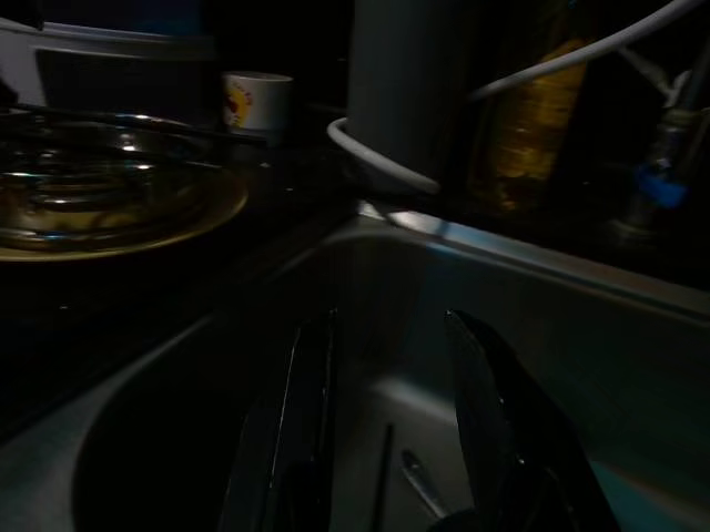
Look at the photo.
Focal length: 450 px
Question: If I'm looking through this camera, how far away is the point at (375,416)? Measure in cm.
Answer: Approximately 46 cm.

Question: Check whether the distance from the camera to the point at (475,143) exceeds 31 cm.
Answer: Yes.

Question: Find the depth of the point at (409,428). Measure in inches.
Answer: Approximately 18 in.

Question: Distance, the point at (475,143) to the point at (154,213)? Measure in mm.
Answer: Approximately 318 mm.

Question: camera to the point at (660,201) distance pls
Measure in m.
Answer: Approximately 0.36 m.

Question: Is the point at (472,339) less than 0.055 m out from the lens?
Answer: No.

